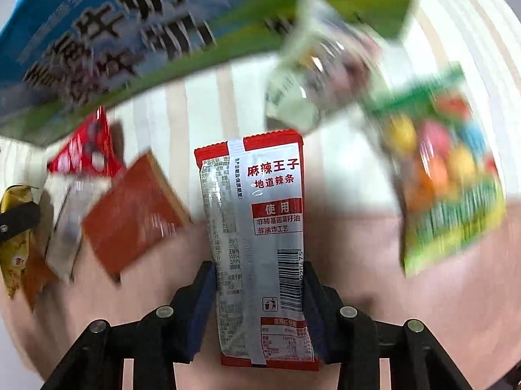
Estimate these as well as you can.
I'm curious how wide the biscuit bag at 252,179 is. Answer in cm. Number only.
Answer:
4.3
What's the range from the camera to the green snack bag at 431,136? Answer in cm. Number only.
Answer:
9.0
